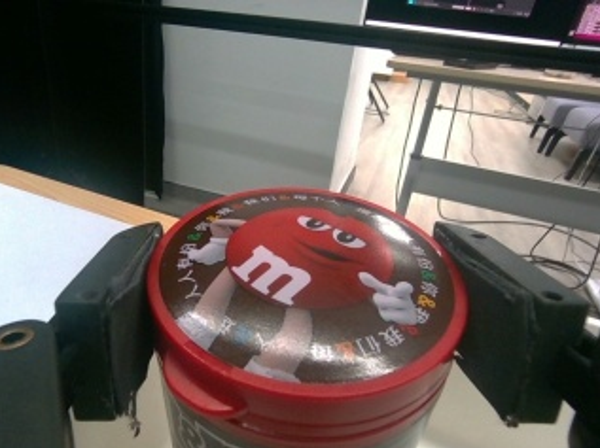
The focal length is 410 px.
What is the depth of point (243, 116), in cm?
162.9
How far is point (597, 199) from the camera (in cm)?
133.5
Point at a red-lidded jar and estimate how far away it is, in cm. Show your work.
Position in the image: (309, 297)
Edge pixels: (156, 321), (466, 318)
Apparent size = sqrt((466 - 156)^2 + (321 - 318)^2) = 310 px
True size: about 5.2 cm
Distance from the camera = focal length * true size / apparent size = 410 * 5.2 / 310 = 6.9 cm
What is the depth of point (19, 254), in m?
0.30
